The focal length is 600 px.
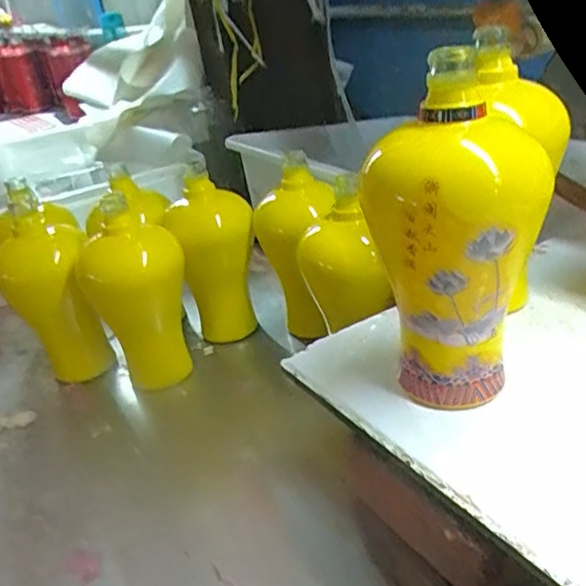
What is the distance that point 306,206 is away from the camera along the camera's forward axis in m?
0.669

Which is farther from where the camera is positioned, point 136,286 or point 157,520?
point 136,286

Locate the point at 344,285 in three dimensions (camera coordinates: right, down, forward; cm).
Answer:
(4.8, -0.7, 56.3)

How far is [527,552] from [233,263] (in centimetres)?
47.3

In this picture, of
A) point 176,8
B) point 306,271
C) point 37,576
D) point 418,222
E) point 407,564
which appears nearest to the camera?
point 418,222

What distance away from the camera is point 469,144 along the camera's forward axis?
322mm

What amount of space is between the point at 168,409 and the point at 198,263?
16.3cm

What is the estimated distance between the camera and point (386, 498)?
39.6 centimetres

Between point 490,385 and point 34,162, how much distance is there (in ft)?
3.106

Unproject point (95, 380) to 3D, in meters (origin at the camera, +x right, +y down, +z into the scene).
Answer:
(-0.239, 0.106, 0.730)

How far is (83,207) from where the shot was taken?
2.898 ft

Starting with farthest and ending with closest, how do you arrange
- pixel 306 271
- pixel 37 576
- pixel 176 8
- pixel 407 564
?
pixel 176 8 → pixel 306 271 → pixel 37 576 → pixel 407 564

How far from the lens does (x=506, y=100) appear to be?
425 millimetres

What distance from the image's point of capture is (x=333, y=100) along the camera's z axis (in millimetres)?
1021

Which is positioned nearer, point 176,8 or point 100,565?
point 100,565

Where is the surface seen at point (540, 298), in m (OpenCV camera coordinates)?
(0.202, 0.005, 0.493)

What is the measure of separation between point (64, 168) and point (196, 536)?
32.78 inches

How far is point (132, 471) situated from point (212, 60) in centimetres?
83.1

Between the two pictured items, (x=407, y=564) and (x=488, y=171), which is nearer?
(x=488, y=171)

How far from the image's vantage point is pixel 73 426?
0.646 m

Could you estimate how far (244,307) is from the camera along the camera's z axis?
73.2 cm

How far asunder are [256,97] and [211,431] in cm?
55.1

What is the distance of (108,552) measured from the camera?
48.5cm
